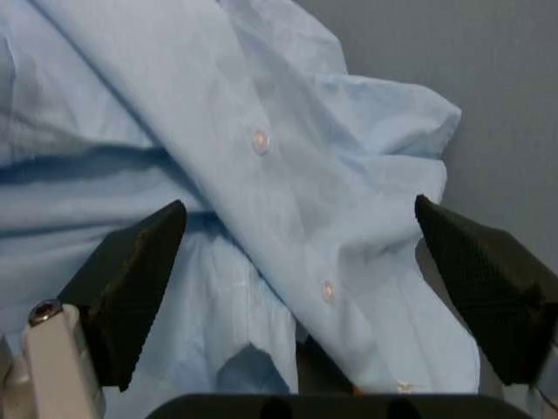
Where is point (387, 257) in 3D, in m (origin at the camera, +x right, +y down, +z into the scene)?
(0.109, 0.035, 0.275)

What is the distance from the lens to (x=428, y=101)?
34.3cm

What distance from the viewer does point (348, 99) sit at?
33.9cm

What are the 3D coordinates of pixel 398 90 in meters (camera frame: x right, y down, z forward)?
(0.150, -0.110, 0.342)

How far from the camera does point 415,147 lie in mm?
345

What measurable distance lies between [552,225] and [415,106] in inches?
8.44

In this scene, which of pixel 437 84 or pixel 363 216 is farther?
pixel 437 84

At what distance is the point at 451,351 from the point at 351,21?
0.331 m

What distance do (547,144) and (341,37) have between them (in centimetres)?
27.3

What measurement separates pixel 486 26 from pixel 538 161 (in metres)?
0.139

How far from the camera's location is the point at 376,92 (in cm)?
34.2

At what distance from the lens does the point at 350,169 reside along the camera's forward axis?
0.912ft

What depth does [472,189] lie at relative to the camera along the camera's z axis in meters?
0.387

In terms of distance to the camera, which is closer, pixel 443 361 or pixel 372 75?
pixel 443 361

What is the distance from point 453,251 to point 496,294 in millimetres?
19

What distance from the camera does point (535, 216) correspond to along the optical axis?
1.185 ft

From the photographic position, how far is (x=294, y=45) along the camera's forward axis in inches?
12.43

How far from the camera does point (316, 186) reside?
0.231 meters

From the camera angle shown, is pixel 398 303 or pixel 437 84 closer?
pixel 398 303

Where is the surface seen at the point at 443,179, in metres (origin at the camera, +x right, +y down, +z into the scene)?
(0.200, -0.028, 0.335)
